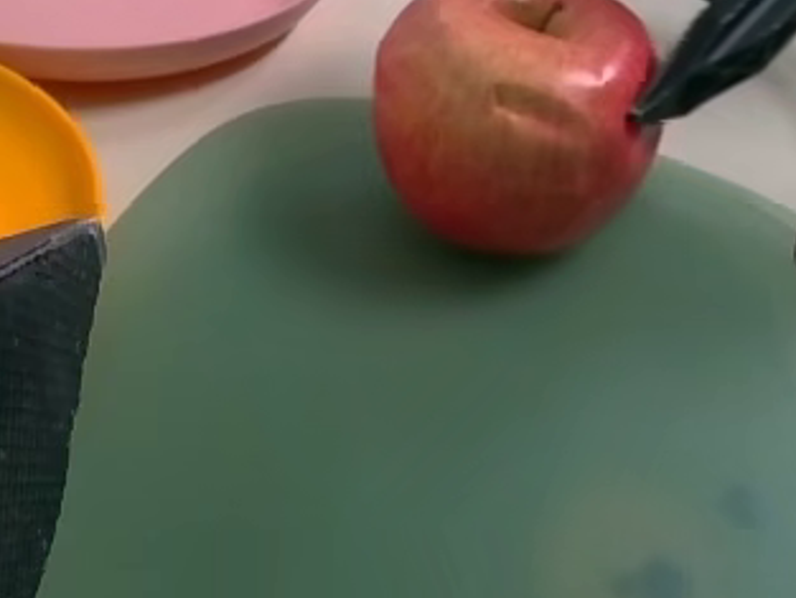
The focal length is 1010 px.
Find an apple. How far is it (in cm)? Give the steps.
Location: (509, 72)
Opposite edges: (375, 110), (629, 110)
Size in the image = 629 - 375 = 254 px
Physical size ≈ 6.6 cm
Depth = focal length * physical size / size in the image = 1010 * 6.6 / 254 = 26.2 cm
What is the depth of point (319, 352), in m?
0.254
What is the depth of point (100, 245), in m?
0.102
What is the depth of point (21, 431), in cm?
8.0
